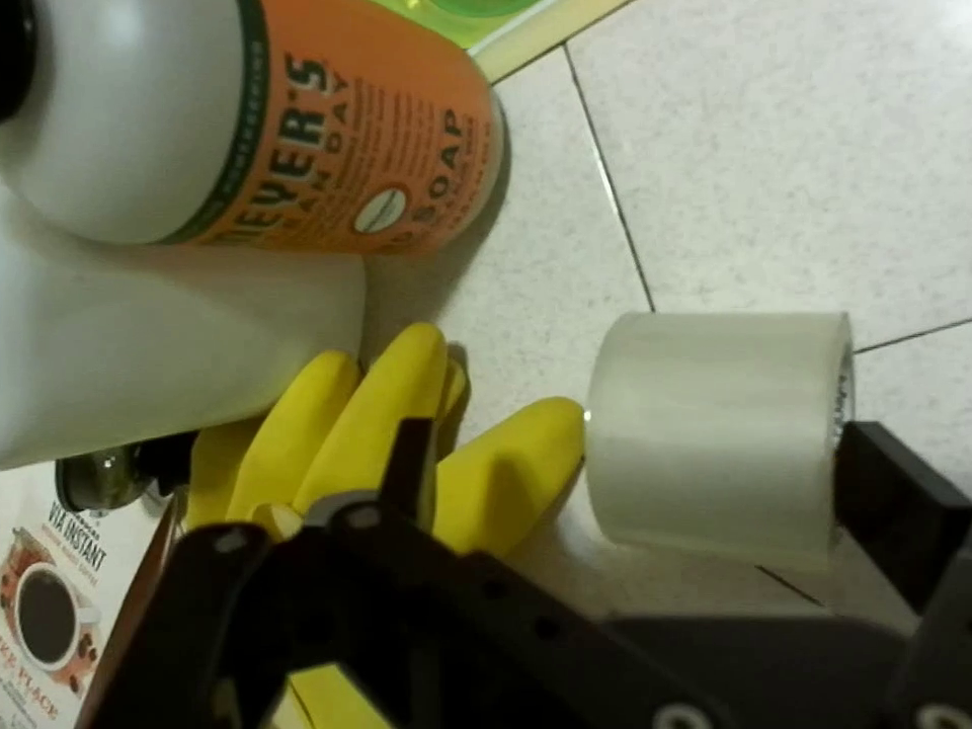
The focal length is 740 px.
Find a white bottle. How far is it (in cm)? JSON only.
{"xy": [44, 345], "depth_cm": 16.1}
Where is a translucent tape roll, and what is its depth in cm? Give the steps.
Pixel: (718, 403)
Edges: (588, 426), (836, 442)
Size in pixels = √((836 − 588)² + (442 − 426)²) = 249 px
Real size ≈ 5.1 cm
Distance from the camera = focal length × real size ÷ size in pixels = 740 × 5.1 ÷ 249 = 15.2 cm
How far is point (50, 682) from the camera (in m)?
0.34
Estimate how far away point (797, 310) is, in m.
0.19
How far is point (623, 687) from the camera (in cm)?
7.3
